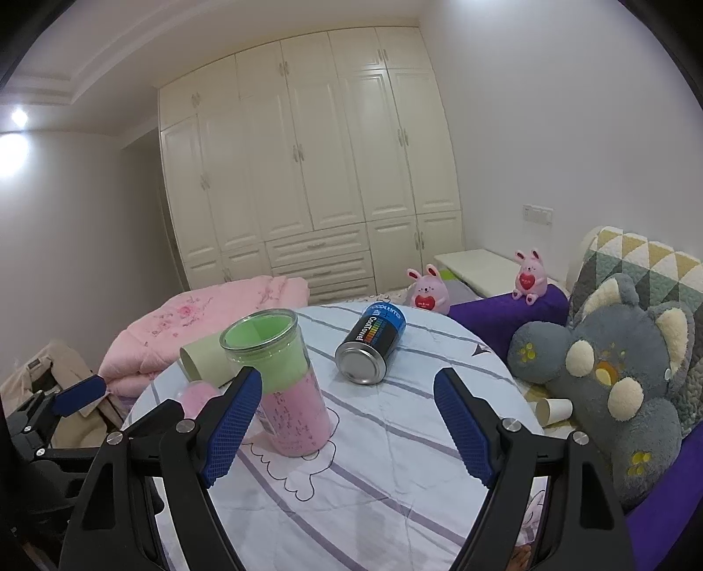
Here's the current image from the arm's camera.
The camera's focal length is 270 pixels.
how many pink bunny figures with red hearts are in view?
Two
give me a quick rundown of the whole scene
Two black gripper fingers with blue pads reach over a round table holding a clear container with green and pink in it, a dark can with a blue end lying on its side, and a few other items. Behind the table are folded pink bedding, two pink bunny figures and tall cream cabinets. A large grey plush toy sits on the right near a patterned cushion.
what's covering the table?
A white cloth with grey stripes
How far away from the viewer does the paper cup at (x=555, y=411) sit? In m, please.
0.46
